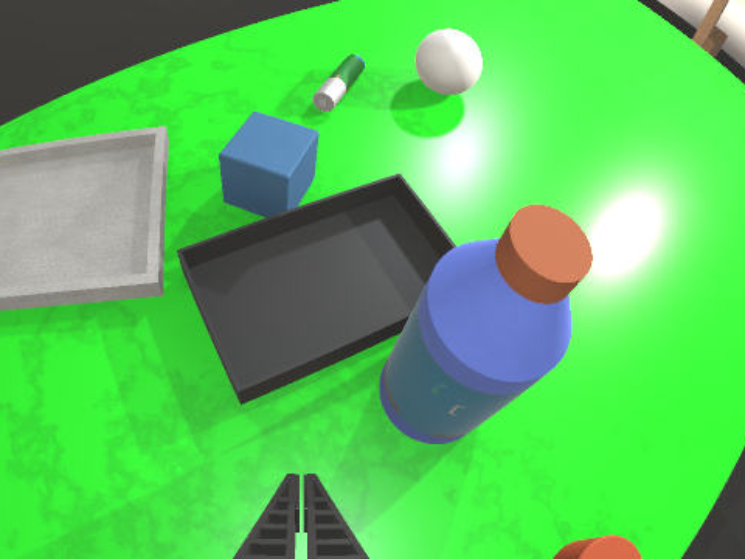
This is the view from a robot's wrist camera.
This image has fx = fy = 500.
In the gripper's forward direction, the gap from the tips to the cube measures 170 mm.
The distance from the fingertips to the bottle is 78 mm.
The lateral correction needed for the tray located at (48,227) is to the left.
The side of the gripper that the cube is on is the left.
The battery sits 313 mm from the gripper's fingertips.
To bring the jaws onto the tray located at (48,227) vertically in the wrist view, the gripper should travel 43 mm up.
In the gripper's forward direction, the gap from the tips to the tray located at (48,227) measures 182 mm.
